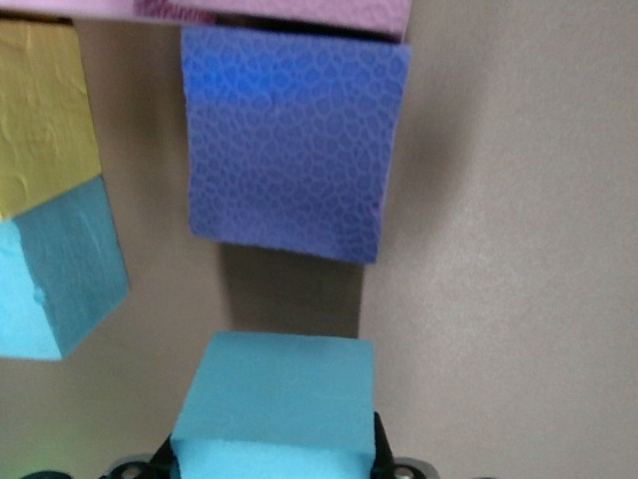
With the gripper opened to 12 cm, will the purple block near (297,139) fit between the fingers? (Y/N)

Y

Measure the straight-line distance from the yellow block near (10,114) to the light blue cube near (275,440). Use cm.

13.6 cm

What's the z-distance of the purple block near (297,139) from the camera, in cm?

11.9 cm

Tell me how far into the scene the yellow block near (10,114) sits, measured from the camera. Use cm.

14.6 cm

